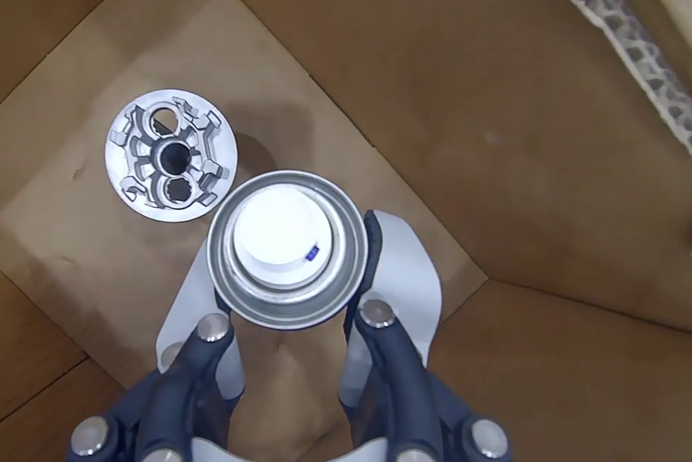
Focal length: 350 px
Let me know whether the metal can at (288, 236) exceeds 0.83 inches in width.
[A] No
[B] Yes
B
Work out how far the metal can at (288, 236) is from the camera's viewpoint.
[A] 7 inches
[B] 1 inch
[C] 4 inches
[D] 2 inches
C
